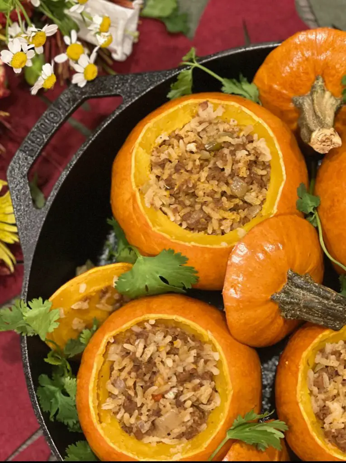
[request] Tell me the width of the orange gourd at (x=169, y=232) in the real world.
(a) 30 centimetres
(b) 46 centimetres
(c) 19 centimetres
(d) 13 centimetres
[reply] d
[request] Tell me the width of the halved stuffed pumpkin at (x=204, y=179) in the real world.
(a) 22 centimetres
(b) 12 centimetres
(c) 7 centimetres
[reply] b
[request] Please tell me how long the black skillet handle is.
(a) 12 centimetres
(b) 19 centimetres
[reply] a
[request] Between the cilantro sprig at (x=226, y=82) and the halved stuffed pumpkin at (x=204, y=179), what's the distance?
(a) 4 centimetres
(b) 8 centimetres
(c) 34 centimetres
(d) 16 centimetres
[reply] b
